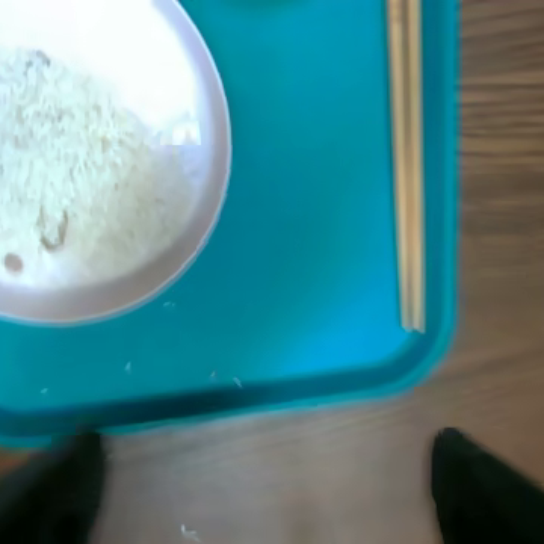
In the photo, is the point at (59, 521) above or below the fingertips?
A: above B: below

B

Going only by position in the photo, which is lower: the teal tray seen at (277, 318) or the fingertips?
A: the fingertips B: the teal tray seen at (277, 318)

A

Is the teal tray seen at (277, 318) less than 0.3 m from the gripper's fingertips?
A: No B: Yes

B

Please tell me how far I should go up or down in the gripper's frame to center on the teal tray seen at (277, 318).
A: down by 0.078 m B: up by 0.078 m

A

